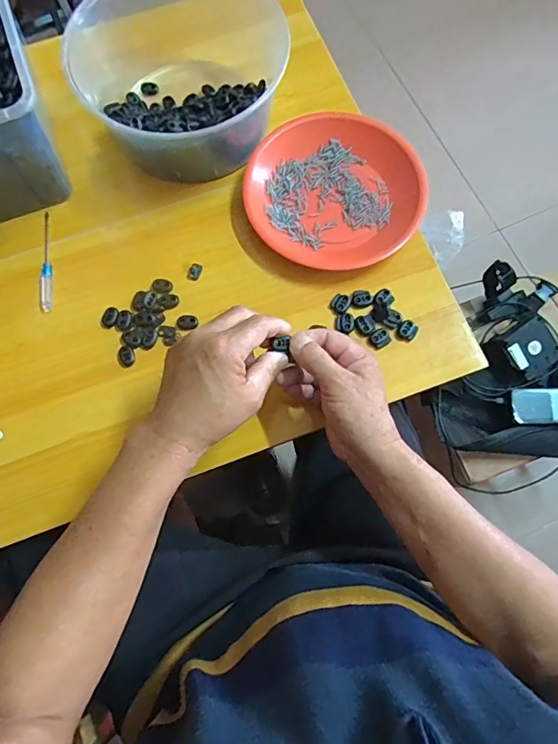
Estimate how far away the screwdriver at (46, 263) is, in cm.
51.7
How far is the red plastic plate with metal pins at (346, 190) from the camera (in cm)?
52.0
